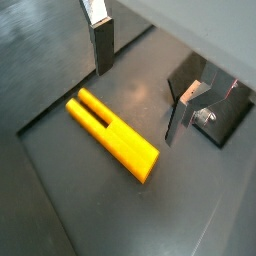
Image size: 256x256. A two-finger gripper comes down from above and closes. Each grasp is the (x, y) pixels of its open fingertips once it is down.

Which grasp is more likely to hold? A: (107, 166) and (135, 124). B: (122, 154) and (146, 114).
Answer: A

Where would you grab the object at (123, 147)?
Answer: [[94, 151], [122, 115]]

